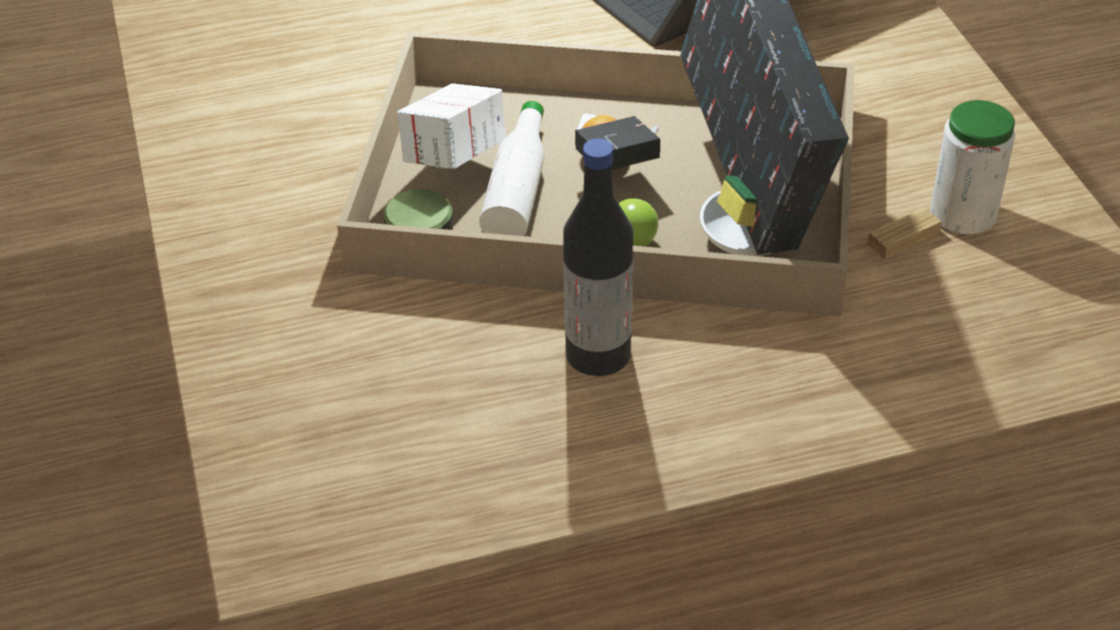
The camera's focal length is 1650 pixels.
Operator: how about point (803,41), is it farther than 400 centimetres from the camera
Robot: No
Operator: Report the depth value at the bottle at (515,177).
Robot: 204 centimetres
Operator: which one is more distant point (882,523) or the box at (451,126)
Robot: Point (882,523)
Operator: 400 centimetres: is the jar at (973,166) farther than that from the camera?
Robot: No
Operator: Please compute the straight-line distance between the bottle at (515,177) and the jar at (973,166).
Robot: 55 centimetres
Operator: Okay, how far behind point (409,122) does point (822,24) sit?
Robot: 33 centimetres
